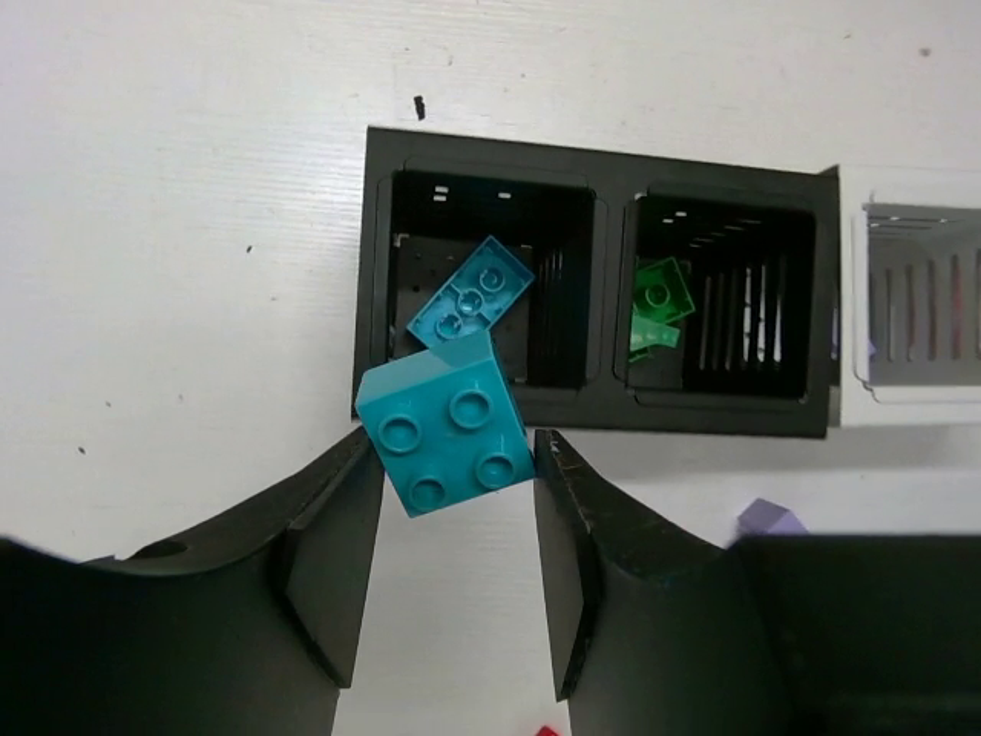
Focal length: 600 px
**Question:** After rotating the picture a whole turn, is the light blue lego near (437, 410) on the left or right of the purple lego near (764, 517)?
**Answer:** left

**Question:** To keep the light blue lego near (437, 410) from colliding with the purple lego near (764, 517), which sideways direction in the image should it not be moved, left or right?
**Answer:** right

